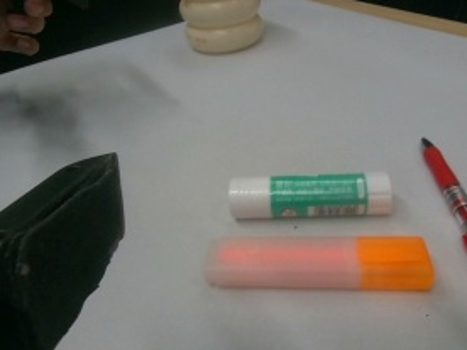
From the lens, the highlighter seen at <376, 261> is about 18.0 centimeters away.
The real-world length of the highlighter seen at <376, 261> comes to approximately 11.2 centimeters.
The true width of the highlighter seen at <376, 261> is 2.5 centimeters.
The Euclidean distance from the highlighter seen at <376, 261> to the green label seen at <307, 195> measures 5.4 centimeters.
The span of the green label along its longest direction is 5.5 centimeters.
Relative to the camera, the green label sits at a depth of 21.5 centimeters.
